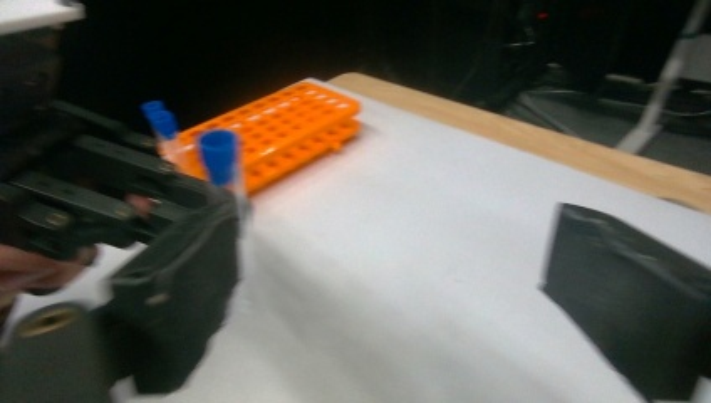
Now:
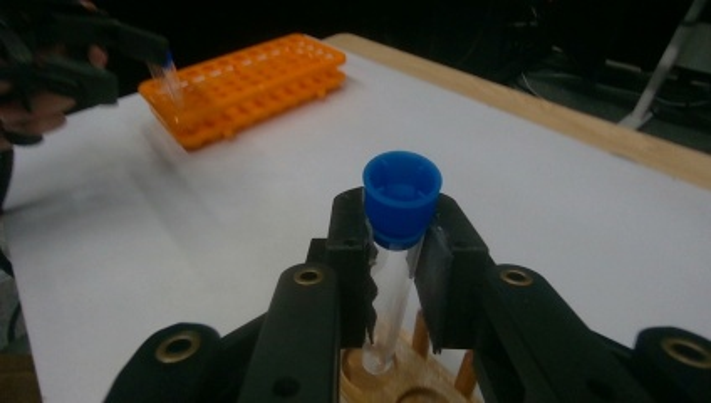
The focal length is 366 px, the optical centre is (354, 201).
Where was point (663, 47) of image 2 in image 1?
[663, 59]
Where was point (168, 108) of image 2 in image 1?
hidden
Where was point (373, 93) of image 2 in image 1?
[391, 141]
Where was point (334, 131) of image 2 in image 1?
[355, 190]
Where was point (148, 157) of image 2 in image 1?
hidden
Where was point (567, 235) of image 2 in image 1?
hidden
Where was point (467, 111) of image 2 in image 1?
[496, 157]
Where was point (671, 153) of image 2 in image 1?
out of view
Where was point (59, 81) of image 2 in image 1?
moved
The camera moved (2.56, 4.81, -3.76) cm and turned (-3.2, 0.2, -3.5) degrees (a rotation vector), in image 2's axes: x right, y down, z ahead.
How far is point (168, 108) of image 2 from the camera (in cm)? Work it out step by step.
Match in image 1: hidden, so can't triangulate
Depth by eye ~ 40.1 cm
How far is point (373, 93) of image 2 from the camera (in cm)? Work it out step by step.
Match in image 1: (391, 141)
Lens distortion: small
Corrected for the turn = (391, 141) rotated by (3.2, -0.2, 3.5) degrees = (394, 122)
Disparity in y = 122 - 93 = 29 px
Pixels from centre = 122 - 201 = -79 px
Depth = (focal length * move down - pixels from centre * move ahead) / disparity = (366 * 4.81 - (-79) * (-3.76)) / 29 = (1760.46 - 297.04) / 29 = 1463.42 / 29 = 50.5 cm
